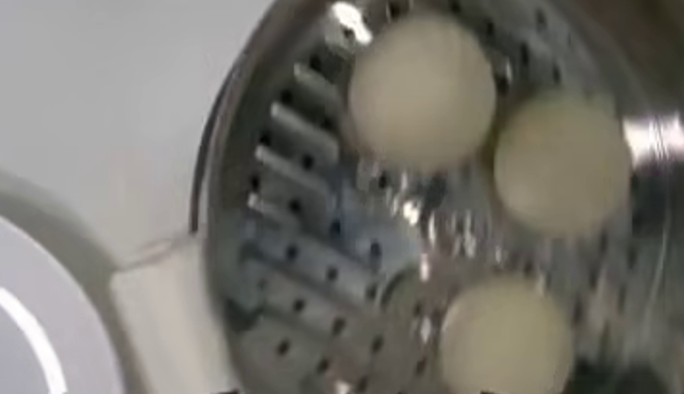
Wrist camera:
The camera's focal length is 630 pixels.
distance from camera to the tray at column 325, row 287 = 33.4 cm.
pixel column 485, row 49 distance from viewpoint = 35.8 cm.
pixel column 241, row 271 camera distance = 32.1 cm.
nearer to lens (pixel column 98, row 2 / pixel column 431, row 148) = Pixel column 431, row 148.
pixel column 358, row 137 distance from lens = 33.6 cm.
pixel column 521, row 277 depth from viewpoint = 34.6 cm.
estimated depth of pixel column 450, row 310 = 34.2 cm.
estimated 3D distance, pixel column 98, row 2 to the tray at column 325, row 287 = 26.6 cm.
